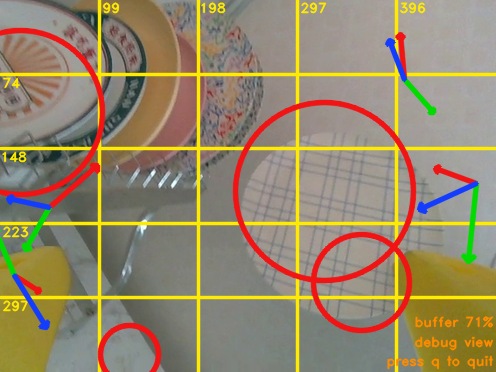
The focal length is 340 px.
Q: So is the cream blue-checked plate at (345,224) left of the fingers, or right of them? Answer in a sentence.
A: I'm going with right.
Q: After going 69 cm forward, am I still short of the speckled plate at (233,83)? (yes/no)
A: no
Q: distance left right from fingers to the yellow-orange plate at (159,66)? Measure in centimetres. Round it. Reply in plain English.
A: 8 cm to the left to line up with the yellow-orange plate at (159,66).
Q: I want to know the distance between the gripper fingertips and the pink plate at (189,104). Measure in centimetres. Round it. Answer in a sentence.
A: I estimate 33 cm.
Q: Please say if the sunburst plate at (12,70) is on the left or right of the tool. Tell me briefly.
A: Left.
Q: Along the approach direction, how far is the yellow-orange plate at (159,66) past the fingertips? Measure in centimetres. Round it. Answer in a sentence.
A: That'd be 28 cm.
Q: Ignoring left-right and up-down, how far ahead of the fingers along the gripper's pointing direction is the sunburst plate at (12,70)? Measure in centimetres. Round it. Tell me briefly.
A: 23 cm more.
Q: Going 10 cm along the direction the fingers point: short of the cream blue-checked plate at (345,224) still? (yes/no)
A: yes
